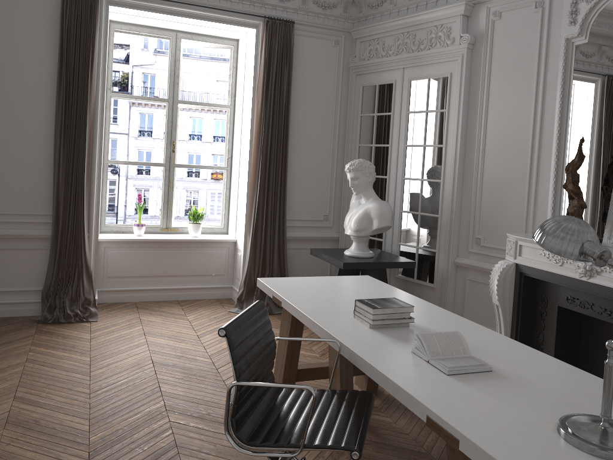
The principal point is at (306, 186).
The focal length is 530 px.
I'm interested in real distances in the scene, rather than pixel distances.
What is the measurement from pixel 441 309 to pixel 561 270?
1.00 metres

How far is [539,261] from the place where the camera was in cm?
375

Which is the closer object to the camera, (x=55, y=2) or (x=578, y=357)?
(x=578, y=357)

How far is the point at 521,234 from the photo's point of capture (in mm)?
4089

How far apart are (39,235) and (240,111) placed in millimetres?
2457

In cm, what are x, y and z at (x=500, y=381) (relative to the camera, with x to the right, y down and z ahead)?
(78, 78, 212)

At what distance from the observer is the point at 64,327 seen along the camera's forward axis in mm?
4716

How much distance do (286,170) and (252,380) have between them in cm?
371

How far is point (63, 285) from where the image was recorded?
5.01 meters

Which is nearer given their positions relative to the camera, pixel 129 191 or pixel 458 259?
pixel 458 259

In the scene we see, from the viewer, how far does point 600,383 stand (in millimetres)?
2174

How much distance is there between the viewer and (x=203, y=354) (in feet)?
14.0

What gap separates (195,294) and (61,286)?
1451 mm

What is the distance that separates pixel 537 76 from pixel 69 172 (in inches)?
167

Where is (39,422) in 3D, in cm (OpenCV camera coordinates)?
(-154, 136, 305)

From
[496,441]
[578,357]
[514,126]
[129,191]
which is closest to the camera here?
[496,441]

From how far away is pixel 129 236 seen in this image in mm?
5765

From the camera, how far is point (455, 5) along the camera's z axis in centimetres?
483

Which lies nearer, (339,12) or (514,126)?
(514,126)

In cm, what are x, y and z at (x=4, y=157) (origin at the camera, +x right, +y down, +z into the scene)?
(-278, -27, 487)

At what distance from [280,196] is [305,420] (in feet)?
12.3

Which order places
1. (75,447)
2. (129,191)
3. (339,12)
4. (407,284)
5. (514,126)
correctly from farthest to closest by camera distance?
(129,191) → (339,12) → (407,284) → (514,126) → (75,447)

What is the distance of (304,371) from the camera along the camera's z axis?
3.53 meters
